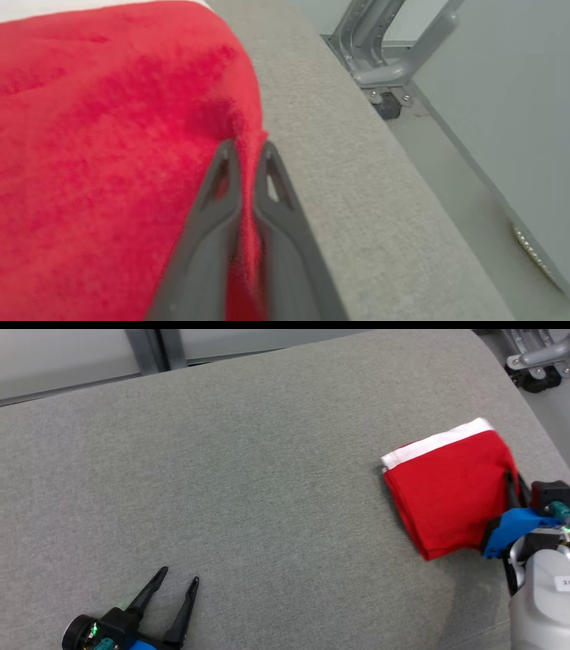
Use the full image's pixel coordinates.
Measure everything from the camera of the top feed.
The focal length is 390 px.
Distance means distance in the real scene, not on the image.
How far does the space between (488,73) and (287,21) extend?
54.2 centimetres

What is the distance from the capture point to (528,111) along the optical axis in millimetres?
665

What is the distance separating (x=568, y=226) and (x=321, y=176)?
22.73 inches

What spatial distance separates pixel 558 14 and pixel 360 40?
35.8 cm

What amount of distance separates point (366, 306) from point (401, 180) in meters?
0.089

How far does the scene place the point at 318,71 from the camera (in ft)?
0.905

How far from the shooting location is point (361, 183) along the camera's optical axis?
0.735ft

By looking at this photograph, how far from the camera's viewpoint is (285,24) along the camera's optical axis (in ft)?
0.976

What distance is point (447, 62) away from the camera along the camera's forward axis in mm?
766

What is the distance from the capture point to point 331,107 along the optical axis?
0.254 meters

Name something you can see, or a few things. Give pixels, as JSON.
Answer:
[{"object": "bare grey floor", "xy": [482, 198]}]

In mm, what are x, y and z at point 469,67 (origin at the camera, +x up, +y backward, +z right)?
(174, -732, 341)

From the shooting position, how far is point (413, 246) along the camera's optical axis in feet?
0.701

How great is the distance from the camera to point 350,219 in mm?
204

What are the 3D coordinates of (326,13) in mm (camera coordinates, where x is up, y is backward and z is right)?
(310, -800, 85)
